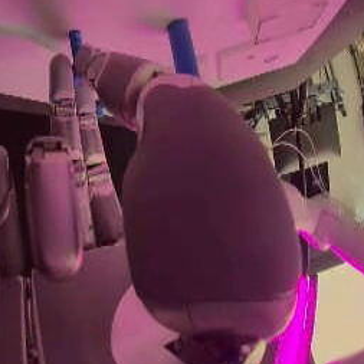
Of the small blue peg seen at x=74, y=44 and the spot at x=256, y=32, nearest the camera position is the small blue peg seen at x=74, y=44.
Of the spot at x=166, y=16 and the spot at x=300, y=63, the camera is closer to the spot at x=166, y=16.
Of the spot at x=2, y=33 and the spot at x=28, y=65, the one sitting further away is the spot at x=28, y=65.
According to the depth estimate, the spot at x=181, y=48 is 5 in from the camera.
